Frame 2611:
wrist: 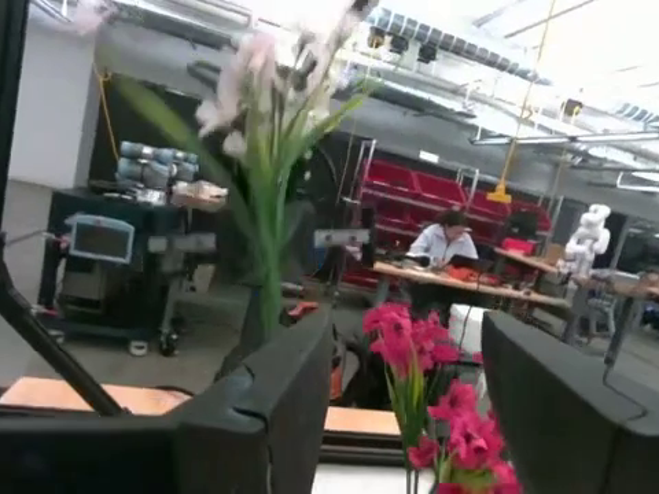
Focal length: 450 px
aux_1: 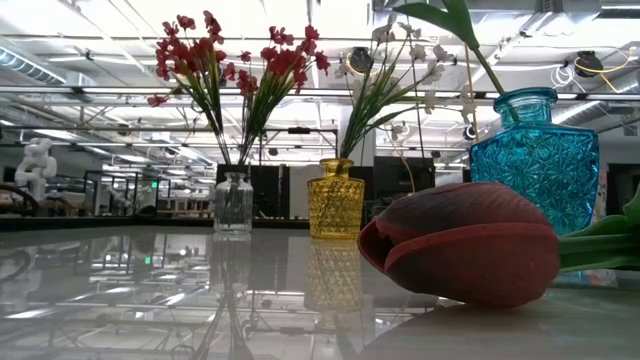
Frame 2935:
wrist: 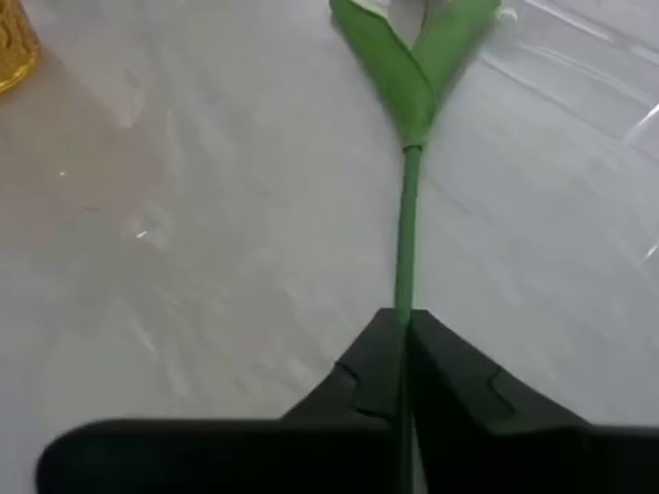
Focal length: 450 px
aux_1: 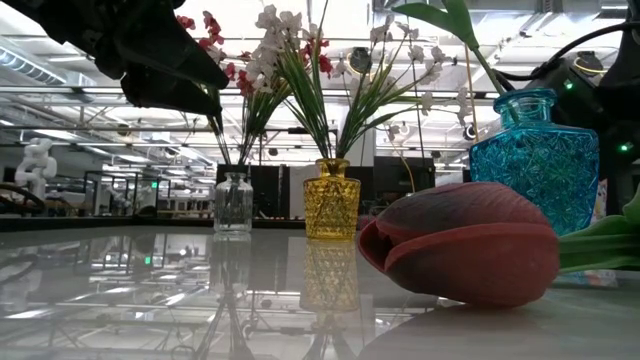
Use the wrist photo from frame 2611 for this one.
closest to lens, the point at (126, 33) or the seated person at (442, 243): The seated person at (442, 243)
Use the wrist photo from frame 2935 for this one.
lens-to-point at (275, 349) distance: 0.1 m
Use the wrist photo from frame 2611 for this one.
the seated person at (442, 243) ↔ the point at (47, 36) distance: 4.1 m
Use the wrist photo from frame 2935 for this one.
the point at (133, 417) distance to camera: 0.1 m
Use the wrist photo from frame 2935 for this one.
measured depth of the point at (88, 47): 0.2 m
